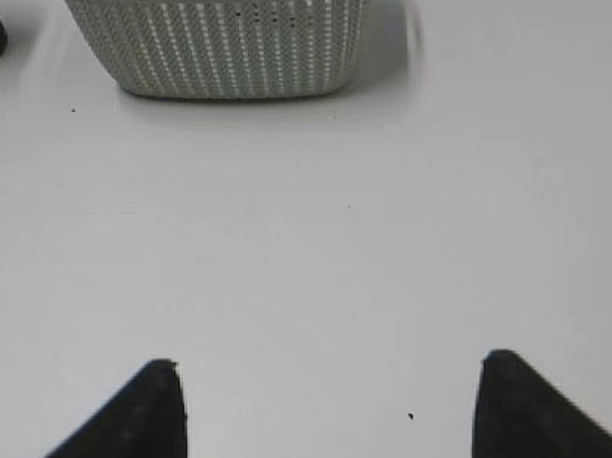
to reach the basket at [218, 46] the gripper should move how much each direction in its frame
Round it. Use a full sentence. The displacement from the fingertips to the basket in the end-effector frame is 6 cm left, 1 cm up and 38 cm forward.
